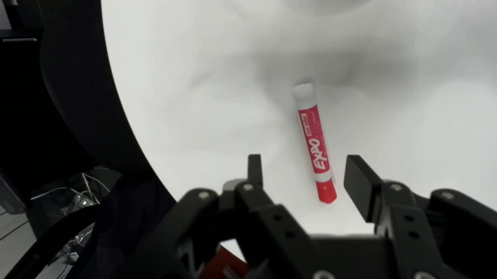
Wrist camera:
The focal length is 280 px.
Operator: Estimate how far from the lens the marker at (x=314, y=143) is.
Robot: 28.9cm
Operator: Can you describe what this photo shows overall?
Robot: A red and white Expo marker lies on a white, round-edged surface, seen from above. The black jaws of a gripper reach in from the bottom of the view. Off to the left, past the edge of the surface, it is dark, with some cables visible.
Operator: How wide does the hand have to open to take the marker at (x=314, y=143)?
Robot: 1.8cm
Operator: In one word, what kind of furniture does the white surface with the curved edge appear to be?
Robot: Table
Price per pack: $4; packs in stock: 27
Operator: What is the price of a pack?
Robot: $4 per pack
